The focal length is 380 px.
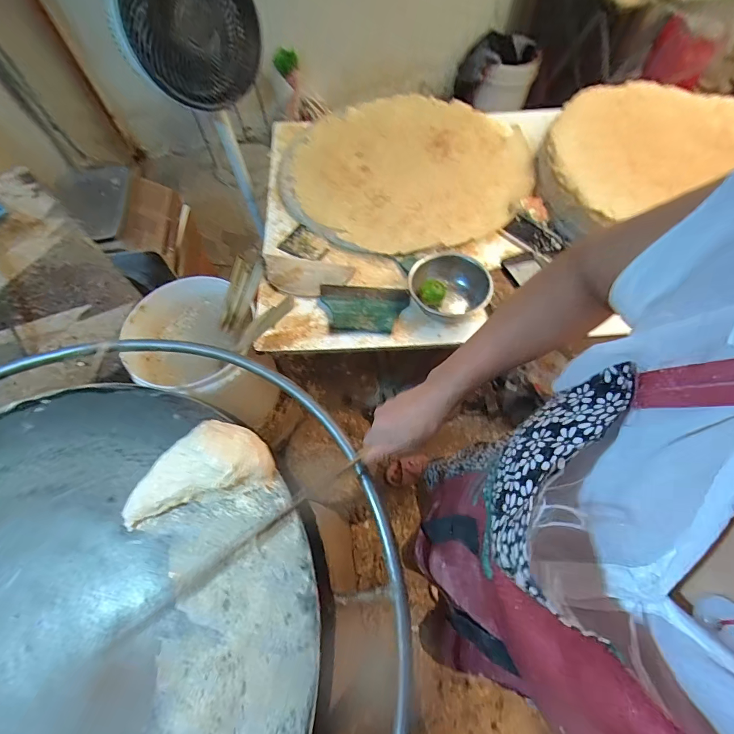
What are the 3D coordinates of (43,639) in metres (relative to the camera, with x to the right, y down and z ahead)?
(-0.348, 0.293, 0.412)

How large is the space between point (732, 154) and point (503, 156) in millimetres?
532

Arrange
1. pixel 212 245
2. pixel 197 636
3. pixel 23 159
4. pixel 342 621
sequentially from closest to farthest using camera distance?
1. pixel 197 636
2. pixel 342 621
3. pixel 23 159
4. pixel 212 245

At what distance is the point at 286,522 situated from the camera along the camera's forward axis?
1.519 ft

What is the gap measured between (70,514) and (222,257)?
1651 millimetres

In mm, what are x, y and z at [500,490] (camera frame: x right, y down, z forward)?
(94, 87, 269)

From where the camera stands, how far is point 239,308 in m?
0.851

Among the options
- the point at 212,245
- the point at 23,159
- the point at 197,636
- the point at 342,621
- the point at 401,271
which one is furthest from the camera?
the point at 212,245

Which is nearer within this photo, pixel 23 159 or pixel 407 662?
pixel 407 662

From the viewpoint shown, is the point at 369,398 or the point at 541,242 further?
the point at 369,398

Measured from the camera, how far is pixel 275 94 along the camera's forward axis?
202.4 centimetres

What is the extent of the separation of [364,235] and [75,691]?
86.8cm

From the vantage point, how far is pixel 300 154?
39.85 inches

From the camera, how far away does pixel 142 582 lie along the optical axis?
0.435m

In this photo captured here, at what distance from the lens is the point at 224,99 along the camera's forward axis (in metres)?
0.915

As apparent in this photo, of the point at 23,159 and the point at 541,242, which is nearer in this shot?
the point at 541,242

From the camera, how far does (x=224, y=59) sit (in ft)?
2.995

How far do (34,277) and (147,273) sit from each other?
0.408 meters

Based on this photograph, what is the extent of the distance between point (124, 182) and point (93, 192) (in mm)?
117

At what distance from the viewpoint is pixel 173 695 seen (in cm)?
38.8

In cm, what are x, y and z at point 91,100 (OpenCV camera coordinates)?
(-140.1, -135.5, 194.2)

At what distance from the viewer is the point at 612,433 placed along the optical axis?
0.727 feet

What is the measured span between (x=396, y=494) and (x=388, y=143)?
106.9 centimetres
